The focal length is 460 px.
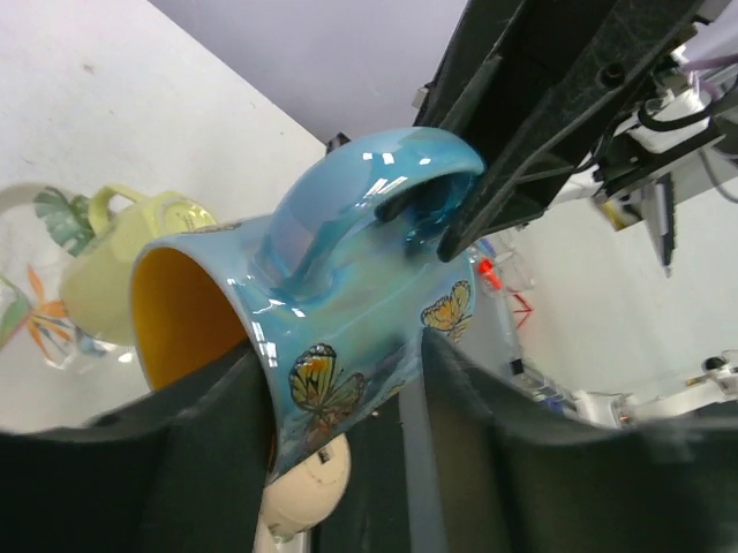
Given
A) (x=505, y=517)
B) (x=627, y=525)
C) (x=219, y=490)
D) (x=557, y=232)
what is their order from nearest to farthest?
1. (x=627, y=525)
2. (x=505, y=517)
3. (x=219, y=490)
4. (x=557, y=232)

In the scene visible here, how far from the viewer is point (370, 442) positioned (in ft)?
1.706

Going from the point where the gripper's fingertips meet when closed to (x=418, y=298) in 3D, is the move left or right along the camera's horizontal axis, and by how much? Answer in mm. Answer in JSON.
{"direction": "right", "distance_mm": 22}

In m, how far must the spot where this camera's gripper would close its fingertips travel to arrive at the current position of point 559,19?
0.138

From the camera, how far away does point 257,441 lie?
0.109m

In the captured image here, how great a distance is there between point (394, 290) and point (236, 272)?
2.01 inches

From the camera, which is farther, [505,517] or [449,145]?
[449,145]

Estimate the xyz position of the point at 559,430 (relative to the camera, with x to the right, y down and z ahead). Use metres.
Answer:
(0.028, 0.022, 0.065)

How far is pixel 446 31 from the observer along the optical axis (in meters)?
0.658

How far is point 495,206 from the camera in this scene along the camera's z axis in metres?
0.156

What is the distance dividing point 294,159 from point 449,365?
60.1 cm

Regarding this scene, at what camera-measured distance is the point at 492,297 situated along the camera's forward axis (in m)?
0.995

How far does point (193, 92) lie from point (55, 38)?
14.7cm

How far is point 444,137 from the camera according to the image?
13.5 centimetres

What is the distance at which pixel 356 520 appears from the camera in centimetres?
45.5

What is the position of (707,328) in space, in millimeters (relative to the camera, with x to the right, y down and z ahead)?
(1295, 180, 1703)

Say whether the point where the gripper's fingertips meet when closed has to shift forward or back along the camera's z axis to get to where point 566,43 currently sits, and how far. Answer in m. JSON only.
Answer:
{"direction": "forward", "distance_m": 0.019}

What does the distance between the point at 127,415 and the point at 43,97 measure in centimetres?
44.7

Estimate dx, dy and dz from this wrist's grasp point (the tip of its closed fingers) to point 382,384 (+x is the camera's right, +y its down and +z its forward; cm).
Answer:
(1.0, 1.7, 0.1)

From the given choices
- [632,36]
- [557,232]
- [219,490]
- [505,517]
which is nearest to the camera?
[505,517]

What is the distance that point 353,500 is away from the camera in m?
0.463

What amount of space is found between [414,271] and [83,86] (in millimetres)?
449

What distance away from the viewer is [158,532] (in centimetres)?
6.5

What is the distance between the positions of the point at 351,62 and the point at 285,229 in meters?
0.660

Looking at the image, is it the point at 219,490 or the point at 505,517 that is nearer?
the point at 505,517

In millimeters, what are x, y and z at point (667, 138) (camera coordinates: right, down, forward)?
(302, -144, 450)

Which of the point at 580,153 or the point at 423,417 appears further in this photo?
the point at 423,417
